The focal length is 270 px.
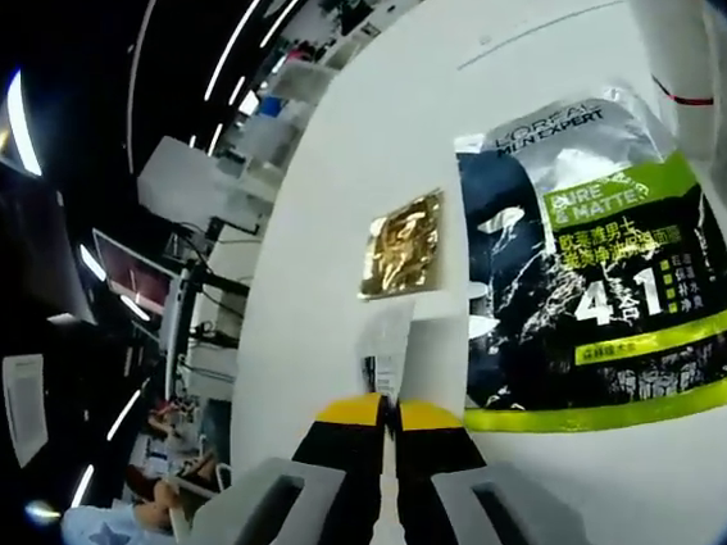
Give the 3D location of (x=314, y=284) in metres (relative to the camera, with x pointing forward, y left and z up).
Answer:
(0.255, 0.046, -0.011)

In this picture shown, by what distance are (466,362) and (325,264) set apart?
0.556 ft

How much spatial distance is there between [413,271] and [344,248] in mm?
93

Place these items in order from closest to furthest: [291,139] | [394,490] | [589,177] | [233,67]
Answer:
[589,177]
[394,490]
[291,139]
[233,67]

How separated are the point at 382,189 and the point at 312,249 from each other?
0.364ft

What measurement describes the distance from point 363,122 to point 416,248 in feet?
0.794

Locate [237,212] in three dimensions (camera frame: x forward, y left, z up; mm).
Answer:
(3792, 1945, 916)

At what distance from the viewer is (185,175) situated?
3.364 m

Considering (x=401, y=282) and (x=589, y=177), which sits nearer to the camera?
(x=589, y=177)

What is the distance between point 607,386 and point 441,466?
0.200 ft

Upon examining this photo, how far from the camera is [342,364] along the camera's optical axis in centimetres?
18.0

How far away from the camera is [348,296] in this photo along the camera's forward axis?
0.664ft

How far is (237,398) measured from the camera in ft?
1.194

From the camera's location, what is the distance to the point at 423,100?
218mm

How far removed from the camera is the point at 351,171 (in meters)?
0.279

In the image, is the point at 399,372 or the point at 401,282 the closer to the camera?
the point at 399,372

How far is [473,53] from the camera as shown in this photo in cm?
18.2

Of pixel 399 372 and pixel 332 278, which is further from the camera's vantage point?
pixel 332 278

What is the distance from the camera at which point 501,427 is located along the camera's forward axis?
8.3 centimetres

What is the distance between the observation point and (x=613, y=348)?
5.9 cm

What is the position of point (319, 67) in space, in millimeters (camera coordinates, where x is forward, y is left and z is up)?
(1224, 280, 1178)

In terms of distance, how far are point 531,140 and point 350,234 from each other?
0.526 feet

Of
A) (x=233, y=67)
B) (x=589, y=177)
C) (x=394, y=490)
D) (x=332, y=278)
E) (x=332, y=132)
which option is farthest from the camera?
(x=233, y=67)
